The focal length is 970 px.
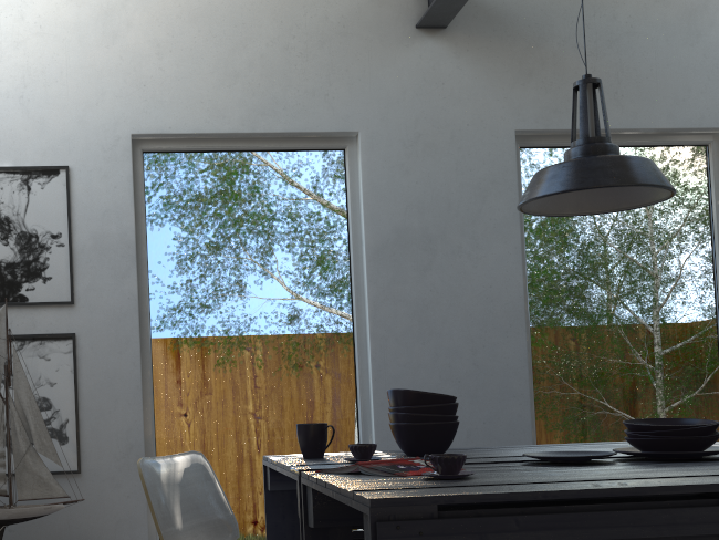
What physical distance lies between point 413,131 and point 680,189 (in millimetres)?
1272

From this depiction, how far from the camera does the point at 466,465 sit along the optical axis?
257 centimetres

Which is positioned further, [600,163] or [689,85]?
[689,85]

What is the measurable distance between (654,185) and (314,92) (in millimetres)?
1879

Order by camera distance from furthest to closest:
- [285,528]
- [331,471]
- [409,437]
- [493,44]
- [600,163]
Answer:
[493,44] > [285,528] > [409,437] > [600,163] > [331,471]

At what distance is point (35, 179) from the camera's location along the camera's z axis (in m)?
3.95

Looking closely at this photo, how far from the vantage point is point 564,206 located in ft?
10.3

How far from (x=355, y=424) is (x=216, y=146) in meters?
1.34

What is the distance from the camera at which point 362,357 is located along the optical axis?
166 inches

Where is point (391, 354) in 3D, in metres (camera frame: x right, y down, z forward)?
(0.13, 0.37, 4.19)

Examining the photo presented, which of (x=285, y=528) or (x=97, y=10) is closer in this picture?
(x=285, y=528)

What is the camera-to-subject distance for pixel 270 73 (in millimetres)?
4250

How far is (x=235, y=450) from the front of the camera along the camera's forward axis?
408cm

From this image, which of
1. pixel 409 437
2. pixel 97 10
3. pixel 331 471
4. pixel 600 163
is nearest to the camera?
pixel 331 471

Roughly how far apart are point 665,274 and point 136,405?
2.44 m

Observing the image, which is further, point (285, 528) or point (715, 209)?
point (715, 209)

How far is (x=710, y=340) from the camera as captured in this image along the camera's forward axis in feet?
15.1

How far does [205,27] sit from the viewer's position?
4.21 m

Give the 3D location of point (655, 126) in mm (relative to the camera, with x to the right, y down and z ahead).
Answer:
(1301, -620, 4604)

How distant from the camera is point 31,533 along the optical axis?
12.3 ft

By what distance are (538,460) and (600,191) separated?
0.90 m

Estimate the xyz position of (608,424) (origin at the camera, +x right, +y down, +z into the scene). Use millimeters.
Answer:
(1093, 693, 4448)

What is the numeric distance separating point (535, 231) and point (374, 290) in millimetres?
808
